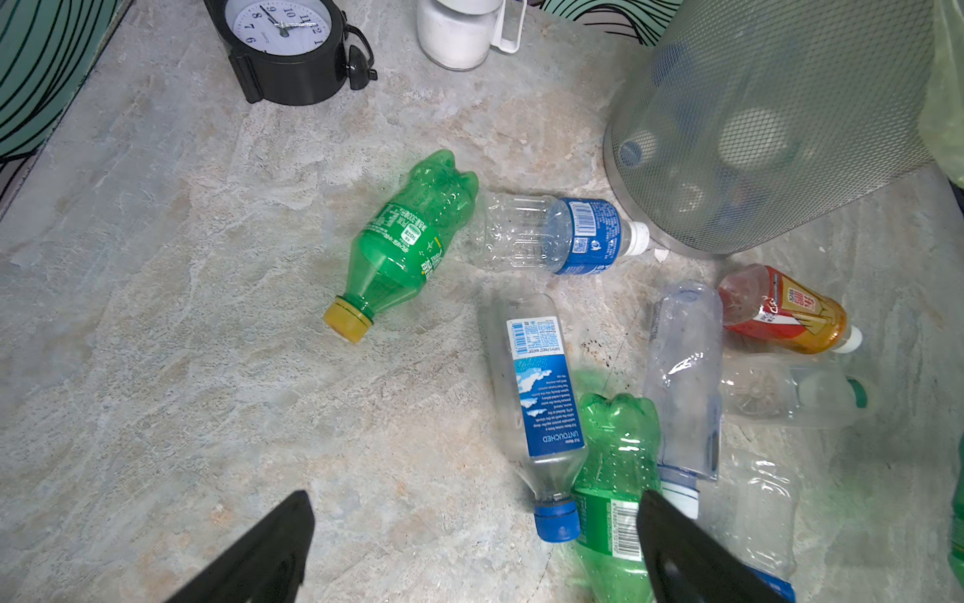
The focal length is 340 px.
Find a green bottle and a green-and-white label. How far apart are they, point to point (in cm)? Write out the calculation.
Green bottle: at (399, 245), depth ≈ 24.0 cm
Green-and-white label: at (607, 516), depth ≈ 22.5 cm
Difference across the image ≈ 22.1 cm
Depth difference = 24.0 − 22.5 = 1.5 cm
Total distance = √(difference across the image² + depth difference²) = √(22.1² + 1.5²) = 22.2 cm
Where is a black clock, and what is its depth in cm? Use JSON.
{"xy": [282, 38], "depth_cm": 30.0}
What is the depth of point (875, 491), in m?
0.34
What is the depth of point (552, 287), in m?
0.33
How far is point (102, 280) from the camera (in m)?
0.25
